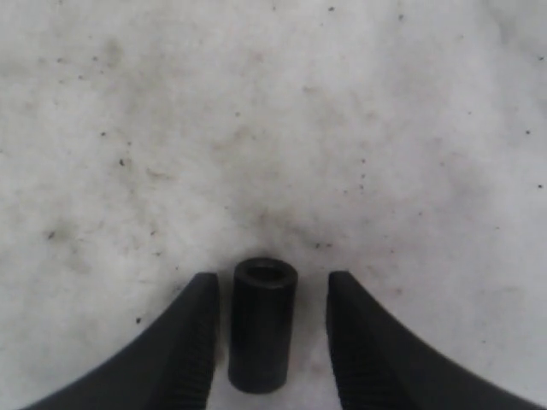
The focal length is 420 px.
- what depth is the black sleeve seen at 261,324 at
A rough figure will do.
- 4 inches
